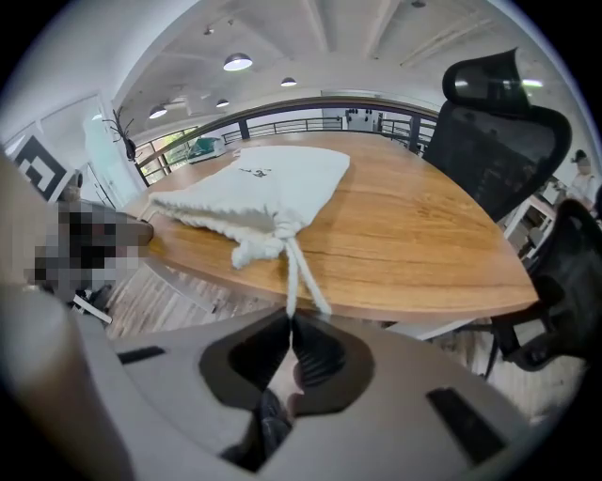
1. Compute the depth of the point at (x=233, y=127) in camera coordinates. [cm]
570.9 cm
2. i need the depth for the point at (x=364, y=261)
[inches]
3.7 in
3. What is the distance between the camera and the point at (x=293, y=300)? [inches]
3.5 in
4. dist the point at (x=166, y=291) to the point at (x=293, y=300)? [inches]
55.3 in
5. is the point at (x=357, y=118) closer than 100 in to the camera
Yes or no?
no
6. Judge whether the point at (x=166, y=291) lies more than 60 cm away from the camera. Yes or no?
yes
